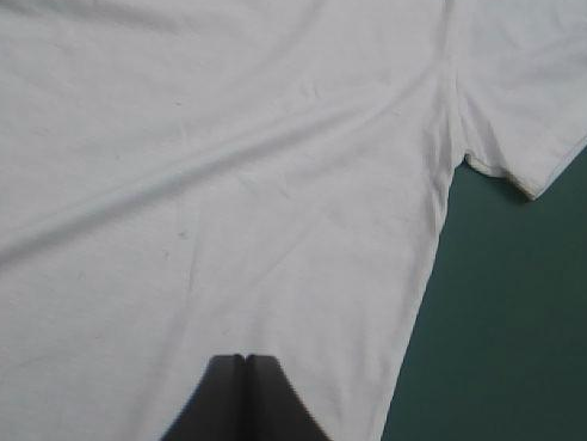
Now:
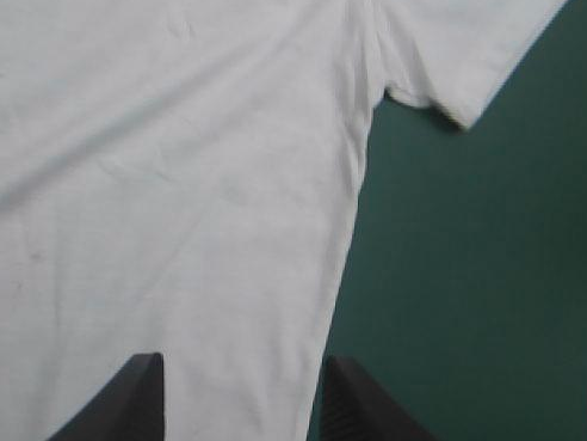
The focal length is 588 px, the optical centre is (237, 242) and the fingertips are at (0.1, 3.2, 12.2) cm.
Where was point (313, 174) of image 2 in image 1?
[402, 213]
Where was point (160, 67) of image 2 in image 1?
[291, 114]
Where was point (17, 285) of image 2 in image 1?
[165, 253]
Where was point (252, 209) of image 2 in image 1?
[350, 231]
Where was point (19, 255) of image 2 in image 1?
[170, 231]
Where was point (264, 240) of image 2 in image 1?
[358, 257]
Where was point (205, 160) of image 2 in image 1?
[317, 187]
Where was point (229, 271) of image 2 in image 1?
[328, 277]
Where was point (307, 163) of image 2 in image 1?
[397, 203]
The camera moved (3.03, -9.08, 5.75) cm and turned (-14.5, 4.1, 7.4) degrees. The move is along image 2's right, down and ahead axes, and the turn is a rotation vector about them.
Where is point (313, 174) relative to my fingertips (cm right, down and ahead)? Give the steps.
Same point in image 1: (402, 213)
Lens distortion: small
Without the rotation = (402, 213) rotated by (14.5, -4.1, -7.4) degrees = (349, 41)
Disparity in y = 41 − 174 = -133 px
Pixels from centre = 41 − 242 = -201 px
Depth = (focal length × move down − pixels from centre × move ahead) / disparity = (588 × (-9.08) − (-201) × 5.75) / (-133) = (-5339.04 − (-1155.75)) / (-133) = -4183.29 / (-133) = 31.5 cm
Right of the camera = (x − centre x) × depth / focal length = (313 − 237) × 31.5 / 588 = 4.1 cm
Down from the camera = (y − centre y) × depth / focal length = (174 − 242) × 31.5 / 588 = -3.6 cm
Offset = (right, down, depth) − fingertips = (4.1, -3.6, 31.5) − (0.1, 3.2, 12.2) = (4.0, -6.8, 19.3) cm
If I closed now, would that point be between the fingertips? no
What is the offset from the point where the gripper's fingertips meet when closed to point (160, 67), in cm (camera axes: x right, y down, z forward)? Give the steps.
Same point in image 1: (291, 114)
Lens distortion: small
Without the rotation = (291, 114) rotated by (14.5, -4.1, -7.4) degrees = (223, -58)
Disparity in y = -58 − 67 = -125 px
Pixels from centre = -58 − 242 = -300 px
Depth = (focal length × move down − pixels from centre × move ahead) / disparity = (588 × (-9.08) − (-300) × 5.75) / (-125) = (-5339.04 − (-1725)) / (-125) = -3614.04 / (-125) = 28.9 cm
Right of the camera = (x − centre x) × depth / focal length = (160 − 237) × 28.9 / 588 = -3.8 cm
Down from the camera = (y − centre y) × depth / focal length = (67 − 242) × 28.9 / 588 = -8.6 cm
Offset = (right, down, depth) − fingertips = (-3.8, -8.6, 28.9) − (0.1, 3.2, 12.2) = (-3.9, -11.8, 16.7) cm
If I closed now, would that point be between the fingertips? no
